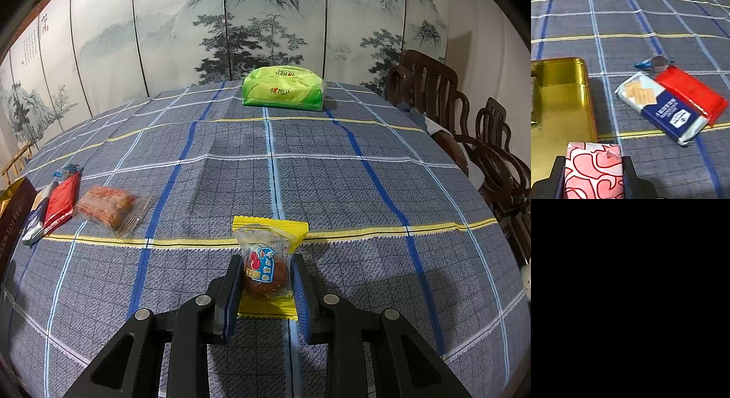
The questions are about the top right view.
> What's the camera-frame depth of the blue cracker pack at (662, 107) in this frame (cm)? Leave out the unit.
27.3
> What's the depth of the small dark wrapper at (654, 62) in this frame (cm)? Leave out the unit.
33.0
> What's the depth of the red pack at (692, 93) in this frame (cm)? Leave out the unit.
30.2
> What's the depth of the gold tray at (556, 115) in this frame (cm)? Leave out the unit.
26.3
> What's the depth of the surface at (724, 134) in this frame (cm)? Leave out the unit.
27.6
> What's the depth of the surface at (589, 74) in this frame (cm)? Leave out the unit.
32.2
